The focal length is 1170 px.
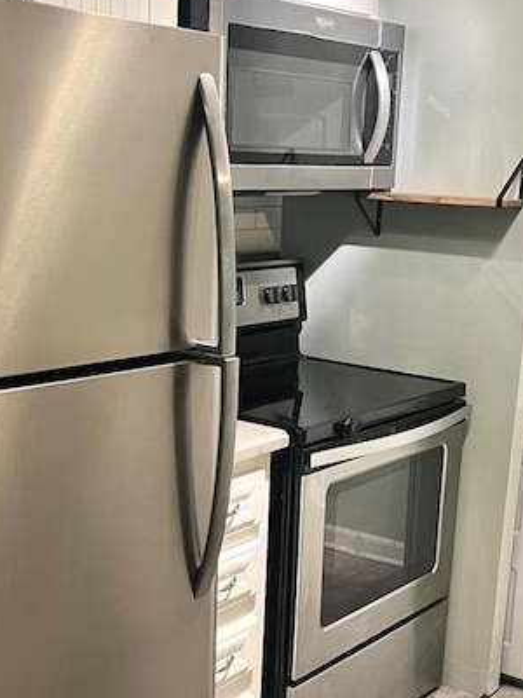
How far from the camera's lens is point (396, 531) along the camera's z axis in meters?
3.10

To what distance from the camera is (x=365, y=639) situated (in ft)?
9.76

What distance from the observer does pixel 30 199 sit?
168 cm

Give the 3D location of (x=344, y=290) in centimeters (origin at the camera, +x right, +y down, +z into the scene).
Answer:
(25, -17, 349)

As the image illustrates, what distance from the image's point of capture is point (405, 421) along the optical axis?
3.00 meters

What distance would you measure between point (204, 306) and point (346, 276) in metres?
1.53

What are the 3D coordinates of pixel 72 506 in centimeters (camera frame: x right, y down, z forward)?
(-29, 25, 180)

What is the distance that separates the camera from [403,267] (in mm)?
3370

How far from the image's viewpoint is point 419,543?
10.5 ft

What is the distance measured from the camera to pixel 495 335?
3215 mm

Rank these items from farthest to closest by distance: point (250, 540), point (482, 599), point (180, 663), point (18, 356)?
point (482, 599), point (250, 540), point (180, 663), point (18, 356)

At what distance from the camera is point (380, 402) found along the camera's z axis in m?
2.97

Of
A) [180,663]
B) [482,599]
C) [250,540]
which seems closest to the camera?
[180,663]

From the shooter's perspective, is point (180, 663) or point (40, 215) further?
point (180, 663)

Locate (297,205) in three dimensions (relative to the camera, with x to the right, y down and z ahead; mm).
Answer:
(108, -428, 3573)

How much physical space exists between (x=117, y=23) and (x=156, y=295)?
415 mm

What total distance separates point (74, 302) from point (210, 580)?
596mm

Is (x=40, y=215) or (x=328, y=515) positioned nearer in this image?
(x=40, y=215)

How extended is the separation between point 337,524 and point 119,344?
1.15m

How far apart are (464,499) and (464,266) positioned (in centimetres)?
66

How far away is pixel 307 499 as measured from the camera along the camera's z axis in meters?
2.70

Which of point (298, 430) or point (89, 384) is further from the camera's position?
point (298, 430)

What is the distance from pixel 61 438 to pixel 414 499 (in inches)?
62.3
